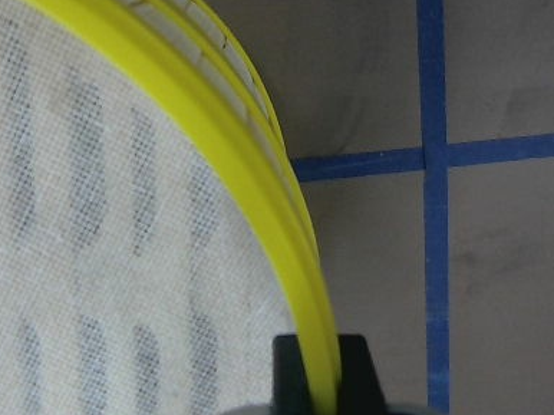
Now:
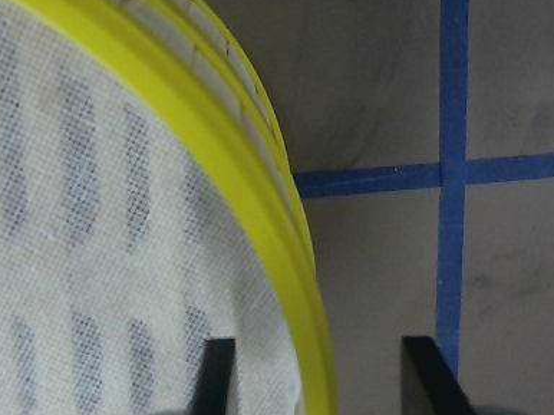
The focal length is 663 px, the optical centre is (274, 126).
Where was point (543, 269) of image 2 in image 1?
[525, 246]
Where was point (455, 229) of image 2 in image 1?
[440, 209]
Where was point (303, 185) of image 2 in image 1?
[298, 174]
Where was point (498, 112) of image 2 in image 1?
[475, 98]
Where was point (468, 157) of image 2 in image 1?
[449, 141]
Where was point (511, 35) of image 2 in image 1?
[484, 26]
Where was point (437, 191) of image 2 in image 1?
[421, 173]
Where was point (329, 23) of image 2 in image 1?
[314, 19]
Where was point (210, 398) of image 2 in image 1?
on the gripper
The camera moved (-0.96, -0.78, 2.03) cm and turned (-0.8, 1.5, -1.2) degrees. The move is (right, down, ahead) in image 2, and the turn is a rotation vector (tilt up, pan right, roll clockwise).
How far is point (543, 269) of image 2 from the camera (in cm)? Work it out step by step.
In image 1: (525, 246)
Lens distortion: small
With the camera's turn undone = (525, 246) rotated by (0.8, -1.5, 1.2) degrees = (502, 240)
Disparity in x = 502 - 543 = -41 px
Pixels from centre = 502 - 274 = 228 px
Depth = (focal length * move right - pixels from centre * move ahead) / disparity = (663 * (-0.96) - 228 * 2.03) / (-41) = (-636.48 - 462.84) / (-41) = -1099.32 / (-41) = 26.8 cm
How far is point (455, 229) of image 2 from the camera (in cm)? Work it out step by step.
In image 1: (440, 209)
Lens distortion: small
With the camera's turn undone = (440, 209) rotated by (0.8, -1.5, 1.2) degrees = (420, 202)
Disparity in x = 420 - 455 = -35 px
Pixels from centre = 420 - 274 = 146 px
Depth = (focal length * move right - pixels from centre * move ahead) / disparity = (663 * (-0.96) - 146 * 2.03) / (-35) = (-636.48 - 296.38) / (-35) = -932.86 / (-35) = 26.7 cm
